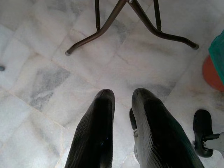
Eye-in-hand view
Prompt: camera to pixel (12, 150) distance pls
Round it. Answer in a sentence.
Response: Pixel (12, 150) sits about 67cm away.

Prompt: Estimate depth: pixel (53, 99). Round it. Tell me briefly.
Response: Approximately 68cm.

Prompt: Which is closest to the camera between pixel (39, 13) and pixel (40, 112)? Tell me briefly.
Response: Pixel (40, 112), it seems.

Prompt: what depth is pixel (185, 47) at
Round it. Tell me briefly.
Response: Depth: 65cm.

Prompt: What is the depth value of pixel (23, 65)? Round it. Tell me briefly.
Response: 72cm, roughly.

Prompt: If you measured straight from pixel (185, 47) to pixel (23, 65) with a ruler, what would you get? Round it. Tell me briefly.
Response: ~79cm

